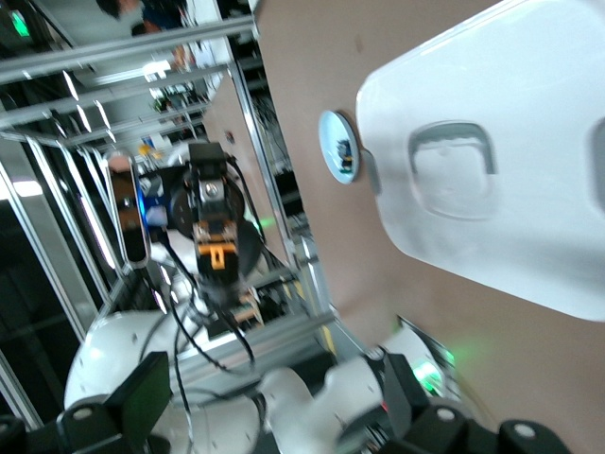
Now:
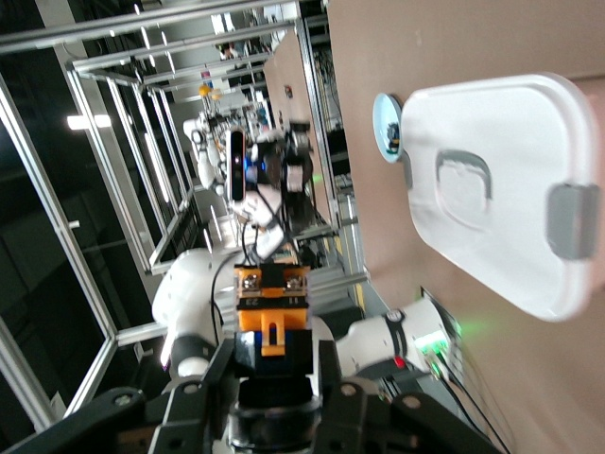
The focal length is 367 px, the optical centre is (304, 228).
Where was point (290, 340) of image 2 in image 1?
moved
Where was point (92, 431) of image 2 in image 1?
on the gripper
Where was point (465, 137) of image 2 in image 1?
[446, 103]
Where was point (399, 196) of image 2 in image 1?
[360, 218]
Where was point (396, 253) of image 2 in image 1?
[364, 284]
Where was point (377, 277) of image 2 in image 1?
[347, 314]
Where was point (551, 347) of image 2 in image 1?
[572, 361]
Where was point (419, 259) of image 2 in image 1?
[391, 285]
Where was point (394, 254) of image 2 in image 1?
[362, 285]
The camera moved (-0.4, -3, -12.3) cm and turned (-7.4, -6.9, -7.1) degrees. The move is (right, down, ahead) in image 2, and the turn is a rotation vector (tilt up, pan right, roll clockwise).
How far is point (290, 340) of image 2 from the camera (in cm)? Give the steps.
Same point in image 1: it moved, so can't triangulate
Estimated depth: about 13.9 cm
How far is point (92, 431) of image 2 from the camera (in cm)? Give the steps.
Same point in image 1: it moves with the camera, so can't triangulate
Estimated depth: about 9.6 cm
